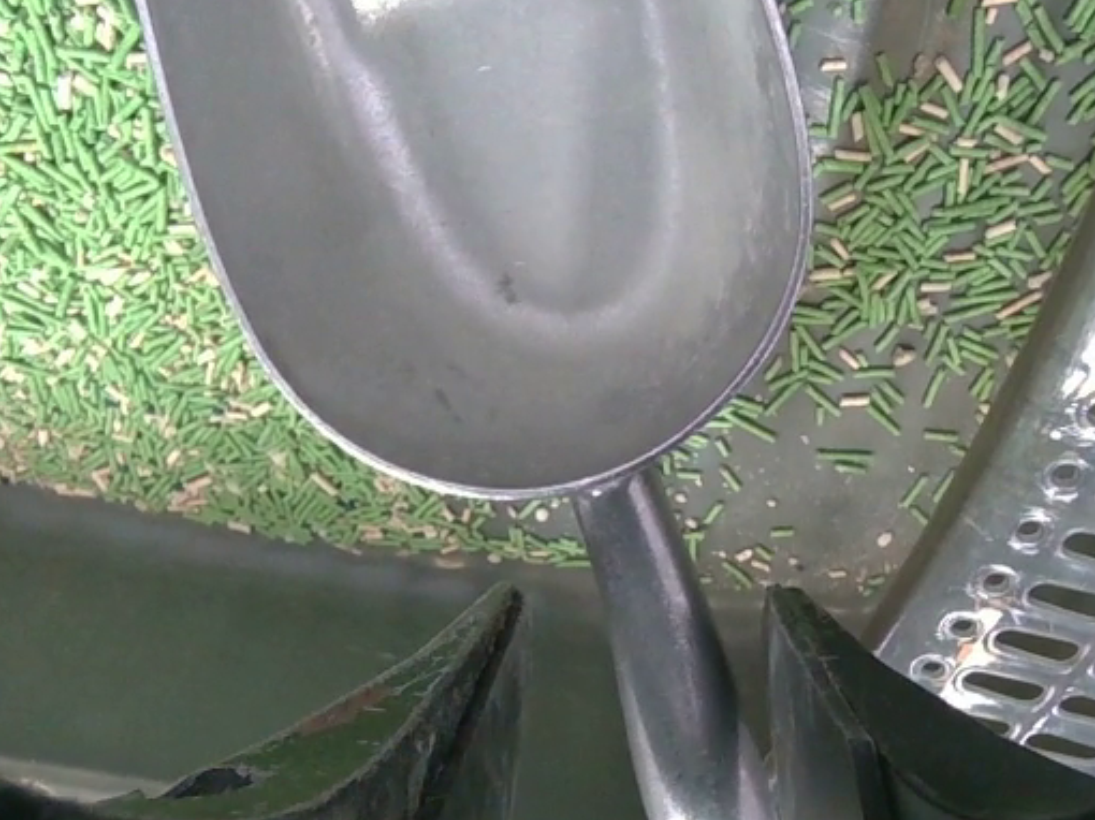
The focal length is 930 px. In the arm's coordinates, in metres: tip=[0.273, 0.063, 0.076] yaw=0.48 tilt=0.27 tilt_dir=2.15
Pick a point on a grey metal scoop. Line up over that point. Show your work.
Grey metal scoop: pixel (490, 132)
Spot straight below the gripper: (652, 604)
Gap right in the picture: about -0.026 m
Gap up in the picture: about 0.065 m
Picture right, in the arm's axes = (cos(yaw), sin(yaw)) = (cos(0.48), sin(0.48)) = (0.887, 0.462)
Picture up, in the arm's axes = (-sin(yaw), cos(yaw)) = (-0.462, 0.887)
Move = gap right * picture right + gap up * picture up = -0.026 * (0.887, 0.462) + 0.065 * (-0.462, 0.887) = (-0.053, 0.046) m
Target = tip + move = (0.273, 0.063) + (-0.053, 0.046) = (0.220, 0.109) m
Distance to move = sqrt((-0.053)^2 + 0.046^2) = 0.070 m
Lined up to begin with (within 0.02 m)? 0.070 >= 0.02, so no
